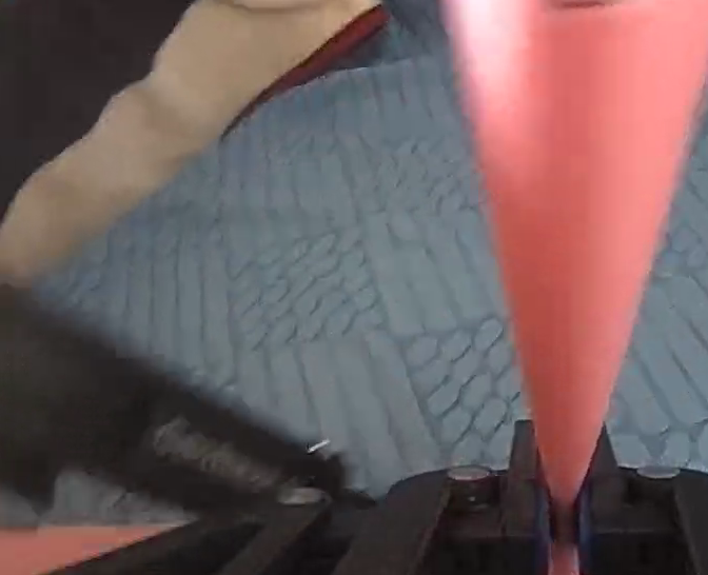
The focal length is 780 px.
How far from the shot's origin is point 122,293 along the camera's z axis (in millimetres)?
362

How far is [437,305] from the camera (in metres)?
0.31

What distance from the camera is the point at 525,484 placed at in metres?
0.10

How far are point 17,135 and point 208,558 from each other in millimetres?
288

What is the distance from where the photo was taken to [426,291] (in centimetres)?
32.0

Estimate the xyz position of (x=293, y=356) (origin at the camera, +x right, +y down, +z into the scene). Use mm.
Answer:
(-24, 27, 309)

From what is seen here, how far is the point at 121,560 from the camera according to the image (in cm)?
7.8

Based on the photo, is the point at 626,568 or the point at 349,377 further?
the point at 349,377

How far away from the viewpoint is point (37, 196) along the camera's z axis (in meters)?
0.35

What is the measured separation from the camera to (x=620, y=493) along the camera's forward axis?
0.321ft

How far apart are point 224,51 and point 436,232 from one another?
0.465 feet

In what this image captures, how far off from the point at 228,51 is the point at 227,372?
0.535ft

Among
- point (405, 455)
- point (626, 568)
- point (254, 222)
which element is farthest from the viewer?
point (254, 222)

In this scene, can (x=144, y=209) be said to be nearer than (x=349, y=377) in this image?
No

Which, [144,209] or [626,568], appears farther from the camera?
[144,209]

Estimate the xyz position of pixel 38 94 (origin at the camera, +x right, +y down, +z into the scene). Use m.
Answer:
(-0.143, -0.082, 0.319)

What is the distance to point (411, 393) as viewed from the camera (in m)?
0.28

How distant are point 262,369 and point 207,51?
16.3 cm

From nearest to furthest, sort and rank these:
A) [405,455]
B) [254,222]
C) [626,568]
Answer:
[626,568] → [405,455] → [254,222]

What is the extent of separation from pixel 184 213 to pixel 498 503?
0.32 m

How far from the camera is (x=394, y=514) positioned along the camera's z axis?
0.290 ft

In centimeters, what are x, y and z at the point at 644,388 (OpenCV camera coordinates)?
(8.6, 3.1, 22.0)

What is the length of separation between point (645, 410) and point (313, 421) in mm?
122
